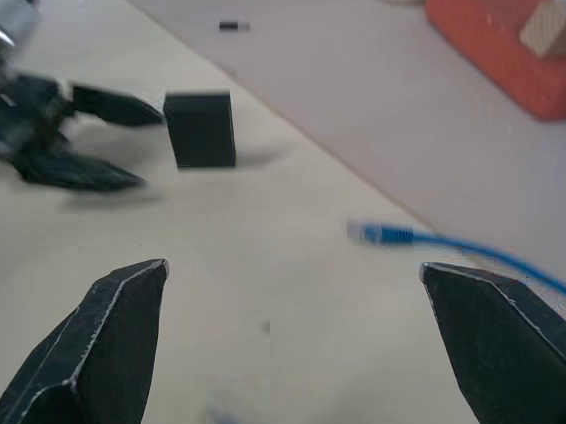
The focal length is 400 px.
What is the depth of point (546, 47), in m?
0.32
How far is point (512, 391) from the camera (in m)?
0.07
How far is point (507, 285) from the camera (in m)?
0.07
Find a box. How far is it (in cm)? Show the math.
Position in the image: (200, 128)
Endpoints: (198, 93), (200, 167)
Span in the image = sqrt((200 - 198)**2 + (167 - 93)**2) = 74 px
Actual span ~ 5.2 cm
Depth = focal length * actual span / span in the image = 400 * 5.2 / 74 = 28.1 cm
